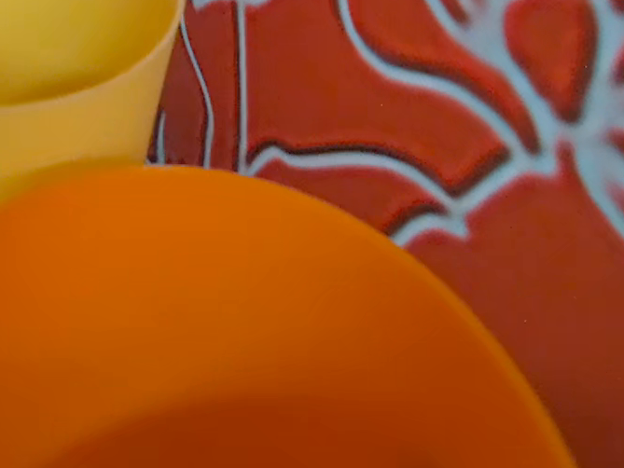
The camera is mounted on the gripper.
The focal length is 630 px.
**Question:** What's the depth to pixel column 575, row 265? [millimetres] No need to be exact.
**Answer:** Approximately 220 millimeters.

**Question:** Find the distance between pixel column 333, row 55 and the camera. [millimetres] No need to be exact.
**Answer:** It's roughly 255 millimeters from the lens.

**Question:** I'd like the distance from the camera to pixel column 210, row 14. [millimetres] No need to be exact.
**Answer:** Close to 302 millimeters.

**Question:** Is it more than 93 millimeters from the camera to pixel column 494, row 188? (yes/no)
**Answer:** yes

**Question:** Not the pixel distance, the real one: how far is pixel column 395, row 11 from pixel column 575, row 265? [millimetres] No need to be exact.
**Answer:** Somewhere around 96 millimeters.

**Question:** How far into the scene is pixel column 519, row 343, counting from the camera? [millimetres] No need to be exact.
**Answer:** 245 millimeters.

**Question:** how far apart pixel column 519, row 343 and pixel column 333, row 55
[millimetres] No need to be exact.
**Answer:** ~118 millimeters

**Question:** How far would I have to move to get from pixel column 210, row 14 to pixel column 506, row 242 in a straight line? [millimetres] No need to be exact.
**Answer:** Just about 168 millimeters.

